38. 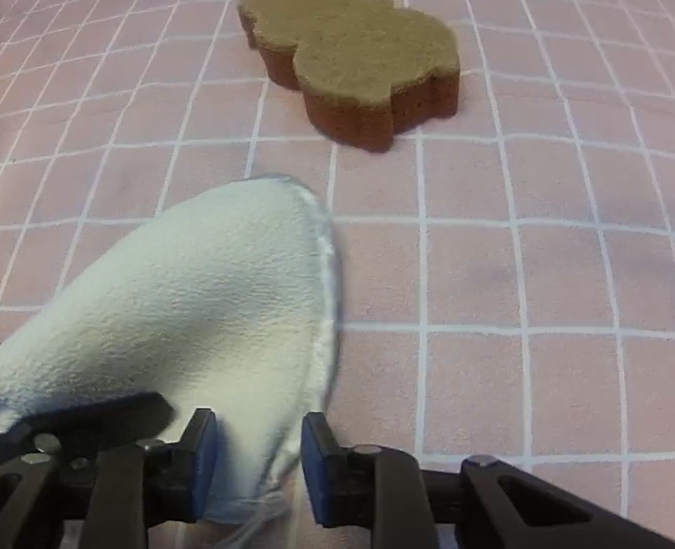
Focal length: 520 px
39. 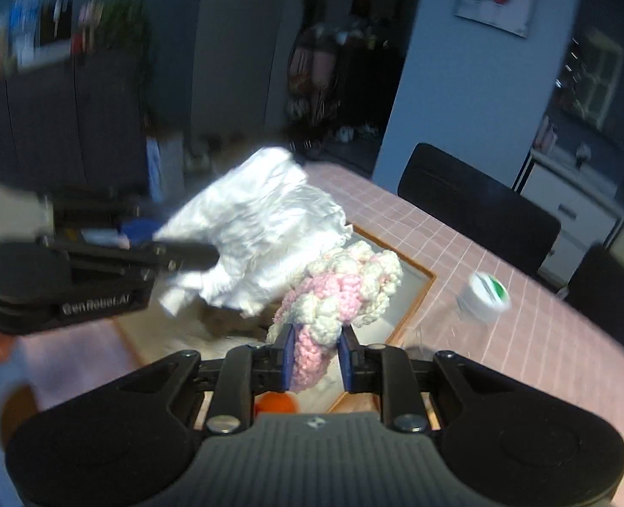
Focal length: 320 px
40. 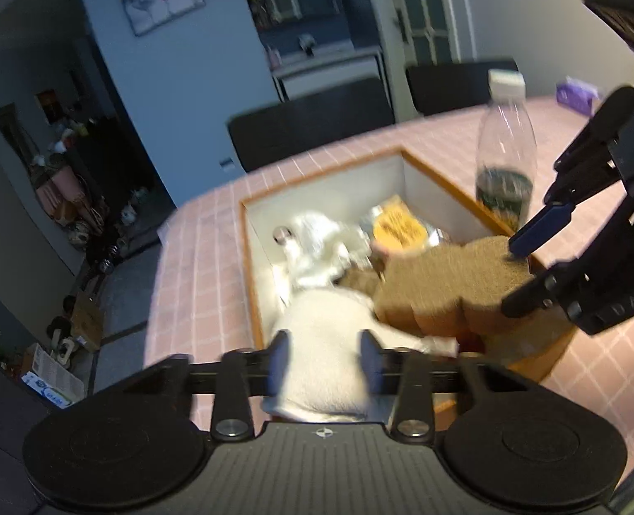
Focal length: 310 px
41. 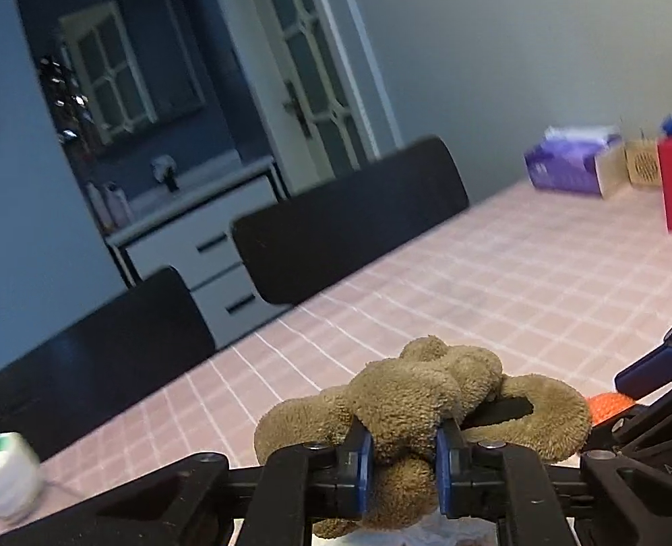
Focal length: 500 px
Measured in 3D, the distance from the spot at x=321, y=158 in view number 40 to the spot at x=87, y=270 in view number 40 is 2400 mm.
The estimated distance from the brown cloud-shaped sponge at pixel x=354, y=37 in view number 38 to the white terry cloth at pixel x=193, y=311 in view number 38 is 150 mm.
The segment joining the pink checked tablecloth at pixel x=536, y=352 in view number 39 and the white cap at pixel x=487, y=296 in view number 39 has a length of 403 mm.
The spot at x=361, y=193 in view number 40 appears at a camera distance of 393 mm.
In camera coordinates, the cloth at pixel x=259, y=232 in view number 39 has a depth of 198 mm.
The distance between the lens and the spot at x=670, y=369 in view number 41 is 199 mm.
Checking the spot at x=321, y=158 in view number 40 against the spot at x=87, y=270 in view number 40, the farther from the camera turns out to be the spot at x=87, y=270 in view number 40.
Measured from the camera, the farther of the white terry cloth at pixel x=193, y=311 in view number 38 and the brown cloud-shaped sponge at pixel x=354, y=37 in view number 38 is the brown cloud-shaped sponge.
